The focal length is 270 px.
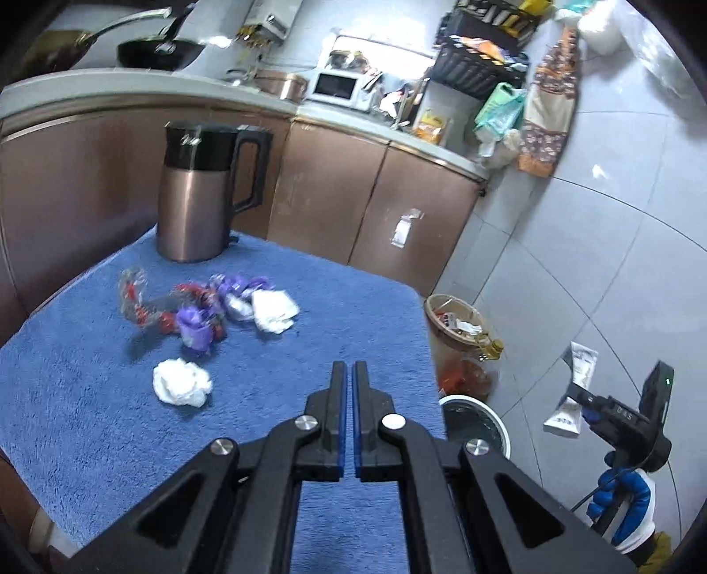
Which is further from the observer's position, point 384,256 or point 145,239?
point 384,256

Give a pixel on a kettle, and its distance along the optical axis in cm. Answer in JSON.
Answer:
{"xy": [199, 190], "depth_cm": 36.8}

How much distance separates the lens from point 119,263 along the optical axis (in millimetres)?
345

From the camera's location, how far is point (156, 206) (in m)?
0.493

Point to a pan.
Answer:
(58, 49)

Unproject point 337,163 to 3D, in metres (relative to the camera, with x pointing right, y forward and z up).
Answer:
(-0.054, 1.102, 0.598)

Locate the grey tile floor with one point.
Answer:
(597, 243)

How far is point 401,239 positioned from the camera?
48.72 inches

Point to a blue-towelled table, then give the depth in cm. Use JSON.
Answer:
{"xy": [309, 309], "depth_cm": 41.7}

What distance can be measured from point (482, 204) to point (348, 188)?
59.9 centimetres

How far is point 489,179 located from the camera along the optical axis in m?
0.966

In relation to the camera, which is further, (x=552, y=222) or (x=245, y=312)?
(x=552, y=222)

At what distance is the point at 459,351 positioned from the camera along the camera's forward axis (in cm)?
84.8

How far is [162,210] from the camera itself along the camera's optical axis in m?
0.373

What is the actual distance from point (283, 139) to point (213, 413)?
1.157 m

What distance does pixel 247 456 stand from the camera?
0.066 metres

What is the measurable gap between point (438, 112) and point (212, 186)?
152.9cm

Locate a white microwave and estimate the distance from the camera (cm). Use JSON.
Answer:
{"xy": [336, 86], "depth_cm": 130.7}

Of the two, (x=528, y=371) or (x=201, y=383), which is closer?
(x=201, y=383)

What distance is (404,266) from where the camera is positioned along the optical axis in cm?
130.8

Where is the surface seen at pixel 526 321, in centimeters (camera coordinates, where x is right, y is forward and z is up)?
(56.0, 72.8, -7.5)

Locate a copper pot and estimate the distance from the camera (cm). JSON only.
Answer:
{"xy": [283, 84], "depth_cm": 111.1}
